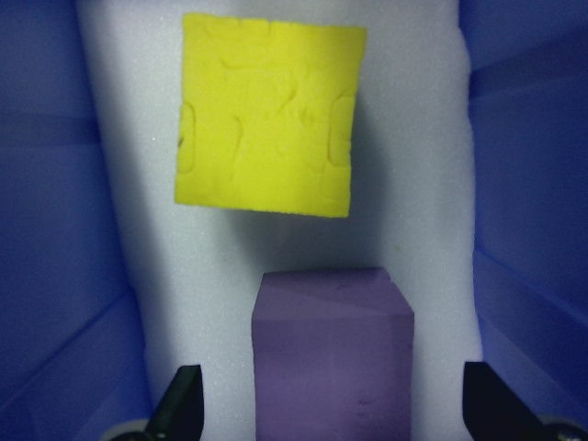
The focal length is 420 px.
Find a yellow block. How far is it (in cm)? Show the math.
Location: (266, 116)
Opposite edges: (259, 210), (275, 20)
Span in pixels = sqrt((275 - 259)**2 + (210 - 20)**2) = 191 px
Actual span ~ 5.9 cm
Distance = focal length * actual span / span in pixels = 420 * 5.9 / 191 = 13.0 cm
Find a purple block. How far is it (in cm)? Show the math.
Location: (333, 357)
Opposite edges: (254, 354), (412, 354)
Span in pixels = 412 - 254 = 158 px
Actual span ~ 5.5 cm
Distance = focal length * actual span / span in pixels = 420 * 5.5 / 158 = 14.6 cm
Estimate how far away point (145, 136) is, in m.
0.193
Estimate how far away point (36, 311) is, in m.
0.141
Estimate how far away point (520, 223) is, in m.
0.161
